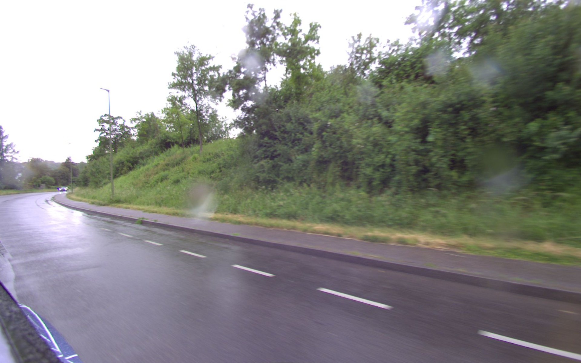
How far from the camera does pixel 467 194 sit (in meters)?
7.87

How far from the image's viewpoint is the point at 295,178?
41.9 feet

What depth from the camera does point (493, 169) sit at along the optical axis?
27.0 ft

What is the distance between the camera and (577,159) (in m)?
7.04

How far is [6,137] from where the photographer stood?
74599 mm

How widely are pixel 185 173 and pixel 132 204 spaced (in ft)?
13.8

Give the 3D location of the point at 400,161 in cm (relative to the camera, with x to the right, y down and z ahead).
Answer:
(348, -57, 914)

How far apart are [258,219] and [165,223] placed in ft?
11.1

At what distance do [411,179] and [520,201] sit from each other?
8.65 ft

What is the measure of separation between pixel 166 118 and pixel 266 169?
22458 millimetres

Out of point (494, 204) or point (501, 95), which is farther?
point (501, 95)

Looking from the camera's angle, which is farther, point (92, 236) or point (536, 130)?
point (92, 236)

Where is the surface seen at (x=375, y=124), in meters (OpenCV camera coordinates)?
(3.29, -2.00, 11.06)

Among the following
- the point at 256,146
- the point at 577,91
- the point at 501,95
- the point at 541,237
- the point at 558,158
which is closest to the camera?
the point at 541,237

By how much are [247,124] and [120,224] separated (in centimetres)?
721

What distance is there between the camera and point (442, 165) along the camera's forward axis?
323 inches

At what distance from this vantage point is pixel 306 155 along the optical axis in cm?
1261

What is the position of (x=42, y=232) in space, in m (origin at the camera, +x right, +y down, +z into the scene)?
(-8.30, 1.72, 10.29)

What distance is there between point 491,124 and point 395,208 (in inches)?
129

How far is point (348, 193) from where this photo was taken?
10.1 metres

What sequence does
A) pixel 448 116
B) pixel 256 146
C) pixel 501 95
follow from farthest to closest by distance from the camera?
pixel 256 146, pixel 448 116, pixel 501 95

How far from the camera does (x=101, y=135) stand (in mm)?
43614

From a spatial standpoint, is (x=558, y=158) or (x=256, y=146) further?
(x=256, y=146)
